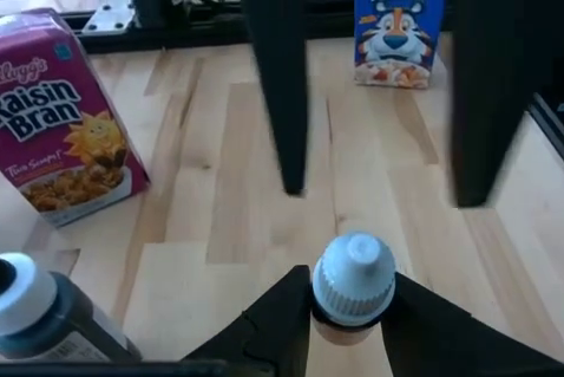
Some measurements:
If I tell you to grab whichever is farther left in the image, which do you take, the dark bottle at (17, 313) or the small bottle at (355, 272)?
=> The dark bottle.
If this photo were turned upside down, would the small bottle at (355, 272) show up to the right or left of the dark bottle at (17, 313)?
=> Left.
After a quarter turn to the left, which edge would the blue carton at (398, 43) be closer to, the top or bottom?
=> Top.
Should a centred tool travel towards or away from the left side of the frame to grab the Raisin Bran carton at (47, 118)?
=> Towards.
